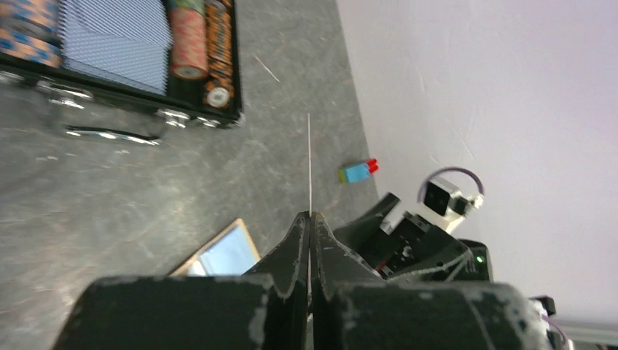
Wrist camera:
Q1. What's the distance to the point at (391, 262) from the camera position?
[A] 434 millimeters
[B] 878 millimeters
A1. [A]

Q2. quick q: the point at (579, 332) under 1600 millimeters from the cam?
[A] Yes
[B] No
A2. [A]

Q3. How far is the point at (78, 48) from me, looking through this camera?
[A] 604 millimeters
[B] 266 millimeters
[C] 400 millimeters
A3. [B]

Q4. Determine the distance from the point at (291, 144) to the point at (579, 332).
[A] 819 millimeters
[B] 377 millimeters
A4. [A]

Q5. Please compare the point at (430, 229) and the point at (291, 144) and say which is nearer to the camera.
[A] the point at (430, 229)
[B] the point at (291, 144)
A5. [A]

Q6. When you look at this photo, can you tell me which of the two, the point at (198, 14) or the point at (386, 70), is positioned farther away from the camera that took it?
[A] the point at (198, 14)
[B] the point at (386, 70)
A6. [B]

